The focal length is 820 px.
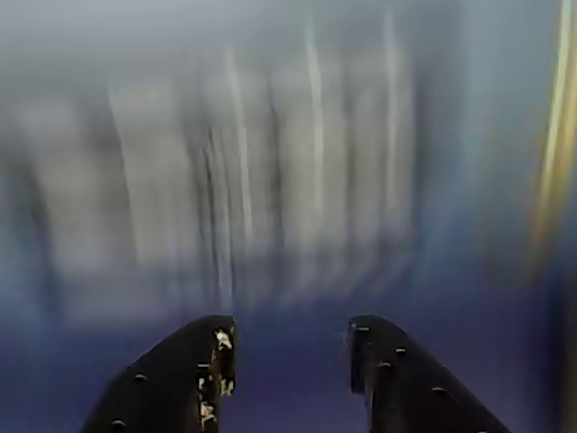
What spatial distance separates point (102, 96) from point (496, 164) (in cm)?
14.1

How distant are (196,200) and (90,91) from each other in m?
0.052

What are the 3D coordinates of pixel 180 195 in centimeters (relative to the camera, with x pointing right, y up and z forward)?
(-3.8, 0.7, 28.4)

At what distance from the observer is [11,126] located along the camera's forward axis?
27.0 centimetres

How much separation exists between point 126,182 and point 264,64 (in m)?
0.063

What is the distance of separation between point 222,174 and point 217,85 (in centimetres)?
3.1

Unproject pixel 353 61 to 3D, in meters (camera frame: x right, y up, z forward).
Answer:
(0.022, 0.052, 0.274)

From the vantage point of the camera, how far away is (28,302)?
29.3 cm

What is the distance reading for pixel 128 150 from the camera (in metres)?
0.276

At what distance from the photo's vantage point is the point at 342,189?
0.290m

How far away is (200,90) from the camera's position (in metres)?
0.272

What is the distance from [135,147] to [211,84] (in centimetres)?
3.4

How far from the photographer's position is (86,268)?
0.952 ft

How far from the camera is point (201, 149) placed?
0.279m

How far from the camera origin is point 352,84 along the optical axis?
0.907 feet

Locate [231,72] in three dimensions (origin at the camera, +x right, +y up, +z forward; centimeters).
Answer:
(-1.9, 4.8, 27.1)

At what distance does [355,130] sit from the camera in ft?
0.927

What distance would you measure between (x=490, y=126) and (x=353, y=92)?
0.171 feet
